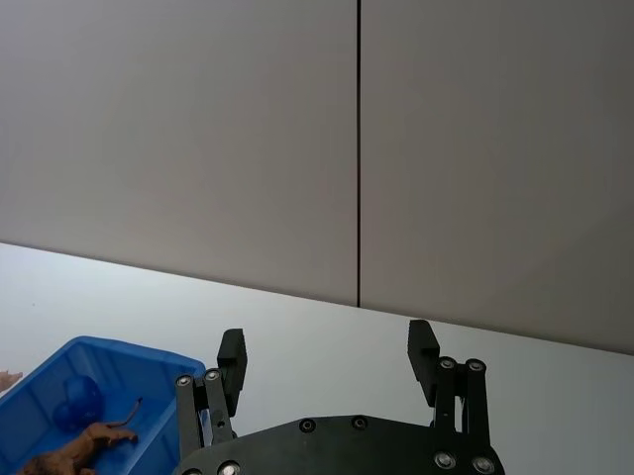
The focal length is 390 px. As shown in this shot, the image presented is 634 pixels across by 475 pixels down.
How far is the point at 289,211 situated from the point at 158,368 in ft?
0.864

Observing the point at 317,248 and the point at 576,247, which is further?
the point at 317,248

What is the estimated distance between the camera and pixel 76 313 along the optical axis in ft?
1.996

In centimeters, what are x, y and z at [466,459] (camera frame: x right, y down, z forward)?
(3.9, 5.8, 10.1)

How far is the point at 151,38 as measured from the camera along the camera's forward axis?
50.6 cm

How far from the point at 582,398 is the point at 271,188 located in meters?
0.451

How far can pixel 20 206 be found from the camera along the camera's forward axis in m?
0.766

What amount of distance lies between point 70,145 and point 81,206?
11.6cm

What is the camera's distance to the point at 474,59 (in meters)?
0.394

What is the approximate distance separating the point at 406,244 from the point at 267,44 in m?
0.304

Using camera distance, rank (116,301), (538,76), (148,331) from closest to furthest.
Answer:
(538,76) < (148,331) < (116,301)

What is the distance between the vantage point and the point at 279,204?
22.02 inches

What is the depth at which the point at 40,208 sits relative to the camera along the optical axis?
748mm

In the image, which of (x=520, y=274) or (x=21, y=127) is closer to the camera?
(x=520, y=274)

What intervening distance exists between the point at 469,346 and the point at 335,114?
0.342 m

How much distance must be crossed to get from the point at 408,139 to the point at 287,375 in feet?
1.050

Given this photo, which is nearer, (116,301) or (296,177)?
(296,177)

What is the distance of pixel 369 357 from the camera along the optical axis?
49.9 centimetres

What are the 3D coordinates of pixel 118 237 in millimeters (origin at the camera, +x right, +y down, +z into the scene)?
(-361, -2, 712)

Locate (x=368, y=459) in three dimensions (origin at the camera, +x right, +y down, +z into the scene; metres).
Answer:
(0.014, 0.058, 0.102)

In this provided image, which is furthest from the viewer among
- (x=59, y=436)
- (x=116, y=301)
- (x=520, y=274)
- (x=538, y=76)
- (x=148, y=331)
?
(x=116, y=301)

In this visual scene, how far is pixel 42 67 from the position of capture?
0.587 metres

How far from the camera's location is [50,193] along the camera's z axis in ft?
2.352
